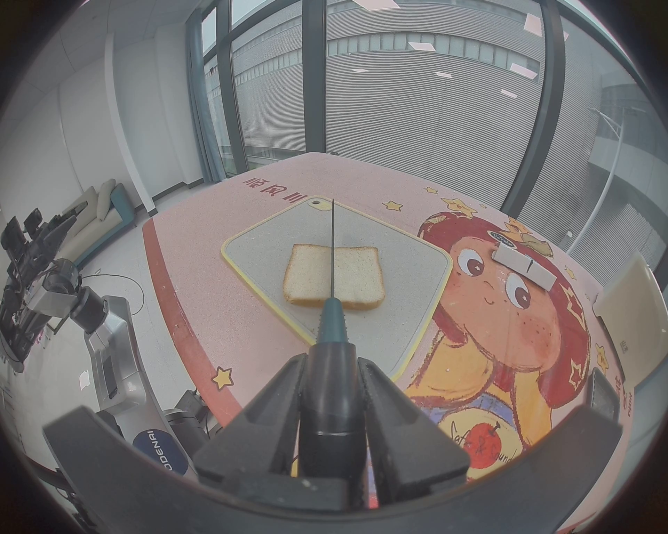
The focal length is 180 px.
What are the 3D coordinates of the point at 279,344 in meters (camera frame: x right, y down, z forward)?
(-0.043, 0.064, 0.142)

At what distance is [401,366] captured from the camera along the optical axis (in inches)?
5.05

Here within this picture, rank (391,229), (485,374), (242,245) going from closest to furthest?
(485,374), (242,245), (391,229)

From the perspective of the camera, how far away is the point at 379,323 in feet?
0.508

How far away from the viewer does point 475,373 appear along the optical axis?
11.9 centimetres

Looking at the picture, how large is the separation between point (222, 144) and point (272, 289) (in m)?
3.244

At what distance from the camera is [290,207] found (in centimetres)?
29.7

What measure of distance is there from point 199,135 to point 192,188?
2.825ft

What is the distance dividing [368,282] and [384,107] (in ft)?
4.312

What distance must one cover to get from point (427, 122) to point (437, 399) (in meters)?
1.298

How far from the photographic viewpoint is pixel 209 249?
0.223m

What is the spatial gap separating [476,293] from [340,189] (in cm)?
30.1

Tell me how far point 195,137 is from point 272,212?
3132 millimetres

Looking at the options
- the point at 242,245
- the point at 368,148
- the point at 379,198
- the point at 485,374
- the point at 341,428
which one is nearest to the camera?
the point at 341,428

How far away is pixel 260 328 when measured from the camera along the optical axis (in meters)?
0.151

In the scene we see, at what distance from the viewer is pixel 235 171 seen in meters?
2.276

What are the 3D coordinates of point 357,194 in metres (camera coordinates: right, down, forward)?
(0.051, -0.142, 0.337)

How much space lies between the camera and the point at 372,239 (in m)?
0.238

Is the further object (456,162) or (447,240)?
(456,162)

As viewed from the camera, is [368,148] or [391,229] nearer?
[391,229]

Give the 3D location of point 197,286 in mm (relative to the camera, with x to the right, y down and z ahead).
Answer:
(-154, 22, 179)

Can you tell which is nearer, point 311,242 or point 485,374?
point 485,374

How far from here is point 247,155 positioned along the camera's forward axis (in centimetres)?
206.2
